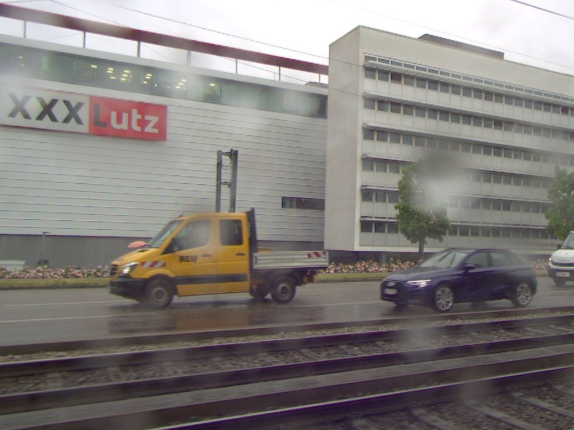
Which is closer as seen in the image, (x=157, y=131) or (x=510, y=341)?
(x=510, y=341)

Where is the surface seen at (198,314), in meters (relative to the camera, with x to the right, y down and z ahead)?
(-2.18, 2.35, 13.62)

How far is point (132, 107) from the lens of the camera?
68.3 metres

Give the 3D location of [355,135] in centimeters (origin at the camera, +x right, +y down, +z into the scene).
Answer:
(784, -864, 6180)

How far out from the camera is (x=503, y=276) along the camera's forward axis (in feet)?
42.9

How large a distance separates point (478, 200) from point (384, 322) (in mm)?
63240

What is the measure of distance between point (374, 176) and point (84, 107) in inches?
1367

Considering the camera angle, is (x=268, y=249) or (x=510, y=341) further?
(x=268, y=249)

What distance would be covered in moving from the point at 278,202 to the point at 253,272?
2445 inches

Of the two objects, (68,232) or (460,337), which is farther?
(68,232)

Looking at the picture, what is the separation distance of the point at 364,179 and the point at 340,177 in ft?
11.2

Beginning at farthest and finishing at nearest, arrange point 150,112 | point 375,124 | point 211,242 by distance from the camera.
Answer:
point 150,112 > point 375,124 > point 211,242

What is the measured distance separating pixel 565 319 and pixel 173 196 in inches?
2497

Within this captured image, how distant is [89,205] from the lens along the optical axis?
66.6 meters

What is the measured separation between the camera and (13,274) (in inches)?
870

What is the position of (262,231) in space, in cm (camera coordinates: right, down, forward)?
(-62, 41, 1432)

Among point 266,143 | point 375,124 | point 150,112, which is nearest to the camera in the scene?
point 375,124

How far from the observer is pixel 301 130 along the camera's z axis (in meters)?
77.9

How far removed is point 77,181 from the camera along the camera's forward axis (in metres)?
66.2

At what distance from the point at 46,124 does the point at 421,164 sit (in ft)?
158

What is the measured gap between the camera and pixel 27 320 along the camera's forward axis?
1033cm

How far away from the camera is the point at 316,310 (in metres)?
15.0

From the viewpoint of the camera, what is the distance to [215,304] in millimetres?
13353
